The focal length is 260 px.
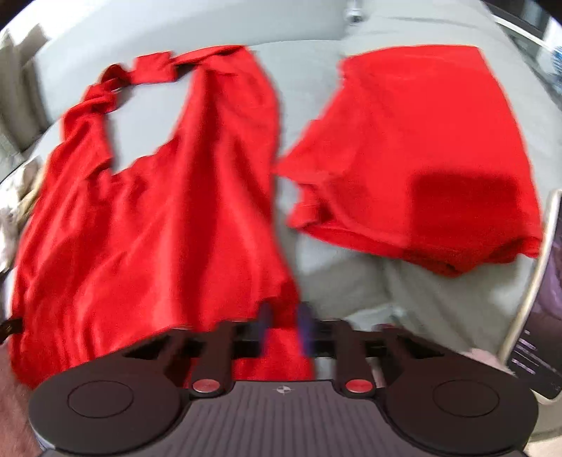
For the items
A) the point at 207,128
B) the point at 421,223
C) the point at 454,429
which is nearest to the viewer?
the point at 454,429

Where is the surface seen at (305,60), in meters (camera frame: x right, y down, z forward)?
(0.032, -0.279, 0.325)

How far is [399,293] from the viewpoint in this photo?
7.00 inches

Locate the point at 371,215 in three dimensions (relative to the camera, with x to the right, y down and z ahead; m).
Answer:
(0.061, -0.020, 0.175)

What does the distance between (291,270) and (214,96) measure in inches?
10.58

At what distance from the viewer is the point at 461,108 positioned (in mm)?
157

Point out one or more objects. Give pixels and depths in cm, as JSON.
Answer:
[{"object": "folded red garment", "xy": [422, 148], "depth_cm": 16.5}]

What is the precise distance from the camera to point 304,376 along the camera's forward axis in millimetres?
134

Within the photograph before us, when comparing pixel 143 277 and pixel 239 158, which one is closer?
pixel 143 277

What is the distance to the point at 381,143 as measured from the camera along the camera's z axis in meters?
0.183

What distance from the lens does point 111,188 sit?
0.255 metres

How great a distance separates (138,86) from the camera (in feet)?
1.285

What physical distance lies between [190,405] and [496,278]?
8.50 inches

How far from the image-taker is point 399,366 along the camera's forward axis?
0.062m

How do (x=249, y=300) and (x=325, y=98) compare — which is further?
(x=325, y=98)

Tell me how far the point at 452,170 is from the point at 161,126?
1.111ft

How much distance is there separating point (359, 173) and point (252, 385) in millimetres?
169

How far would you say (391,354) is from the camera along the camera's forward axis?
0.226ft
